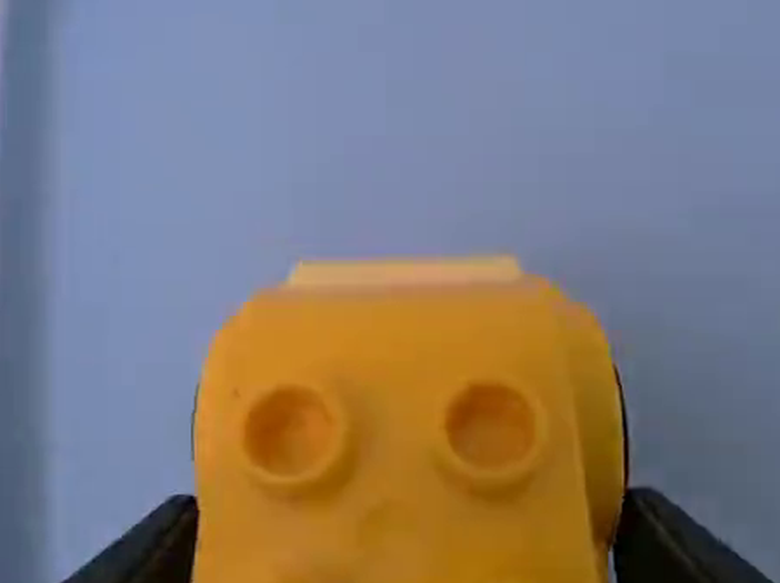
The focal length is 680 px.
- the blue tray located at 294,65 forward distance from tips along the tool axis: 101 millimeters
- the blue tray located at 294,65 horizontal side vs hand: left
- Wrist-cam up/down from the gripper's centerline toward the blue tray located at 294,65: up
